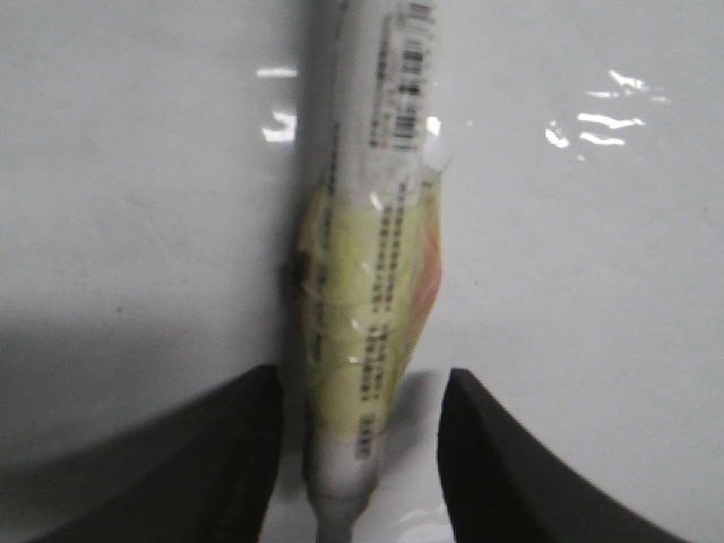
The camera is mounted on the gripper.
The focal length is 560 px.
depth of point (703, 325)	146 millimetres
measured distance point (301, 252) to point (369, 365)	22 millimetres
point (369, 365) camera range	95 millimetres
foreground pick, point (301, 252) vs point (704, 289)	point (301, 252)
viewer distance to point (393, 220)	87 millimetres
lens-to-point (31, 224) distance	99 millimetres
